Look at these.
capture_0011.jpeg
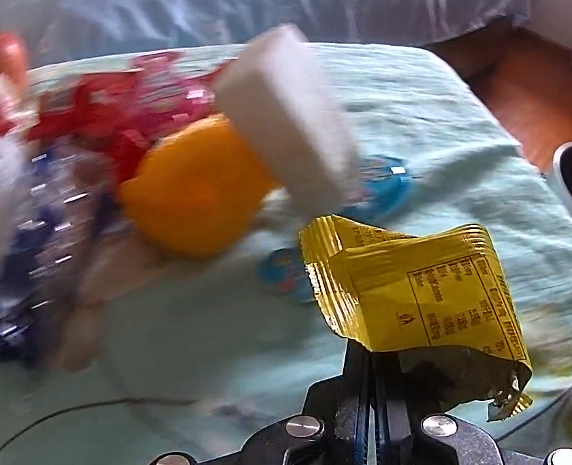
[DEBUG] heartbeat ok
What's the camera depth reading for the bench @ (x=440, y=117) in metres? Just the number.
0.294

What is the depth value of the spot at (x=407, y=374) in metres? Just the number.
0.097

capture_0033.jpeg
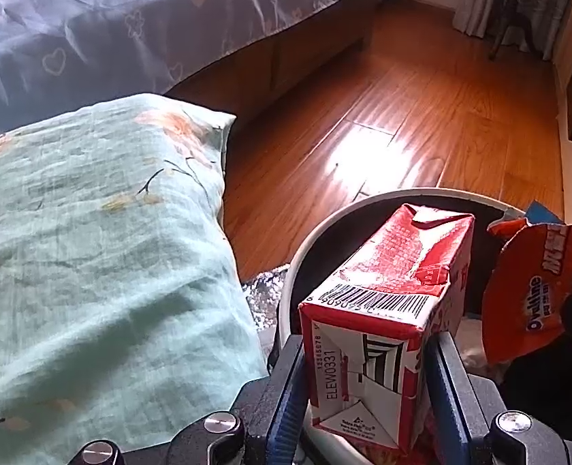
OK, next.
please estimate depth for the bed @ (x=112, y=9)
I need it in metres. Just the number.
0.528

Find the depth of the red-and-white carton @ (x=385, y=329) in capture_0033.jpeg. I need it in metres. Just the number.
0.094

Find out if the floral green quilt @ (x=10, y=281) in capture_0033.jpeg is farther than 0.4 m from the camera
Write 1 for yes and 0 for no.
0

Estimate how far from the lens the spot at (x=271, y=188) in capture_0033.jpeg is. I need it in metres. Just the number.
0.973

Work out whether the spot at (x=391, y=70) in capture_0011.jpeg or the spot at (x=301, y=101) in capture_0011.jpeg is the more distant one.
spot at (x=391, y=70) in capture_0011.jpeg

